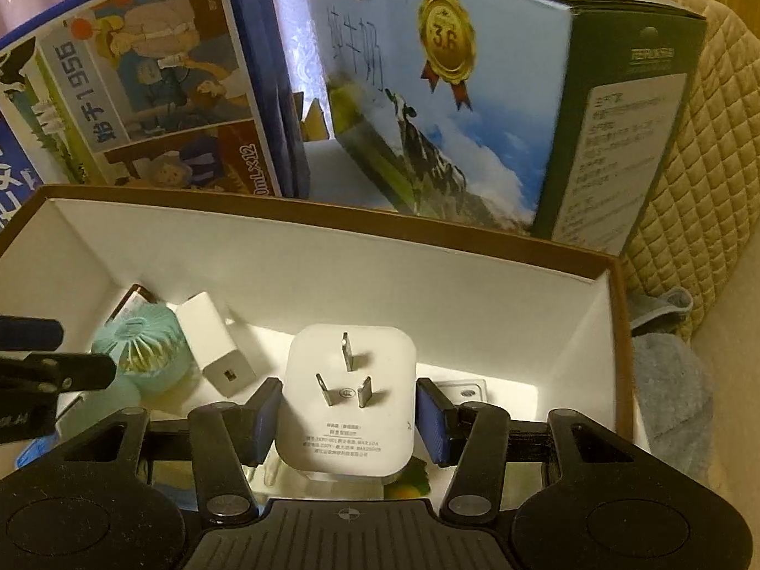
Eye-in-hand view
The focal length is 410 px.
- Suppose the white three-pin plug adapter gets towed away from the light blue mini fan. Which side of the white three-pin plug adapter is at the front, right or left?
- right
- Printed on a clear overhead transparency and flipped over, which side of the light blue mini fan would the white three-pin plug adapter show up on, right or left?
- left
